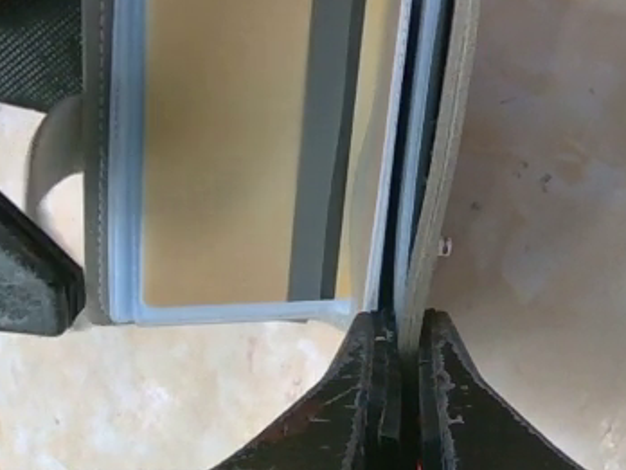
- Now find how far the point at 54,141 is from the point at 506,337. (in cm) Answer in a sentence.
- The distance is about 11.9 cm.
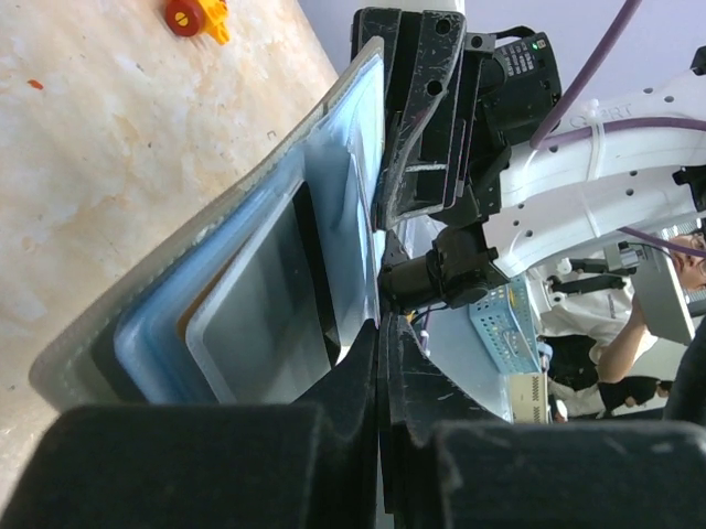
- Now find how far the point at 602,92 is from the point at 115,152. (in cm) Answer in a sentence.
- The distance is about 68.0 cm.
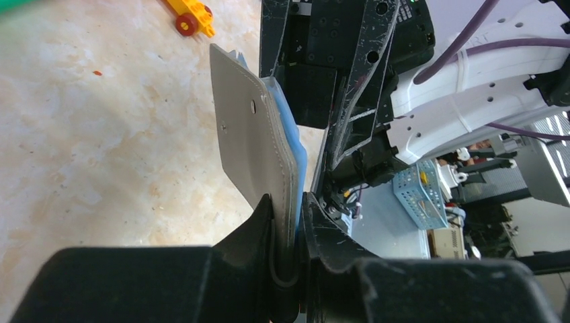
- Now find how far the point at 115,105 is from the point at 543,44. (in cm) Answer in a sentence.
- The distance is about 43.1 cm.
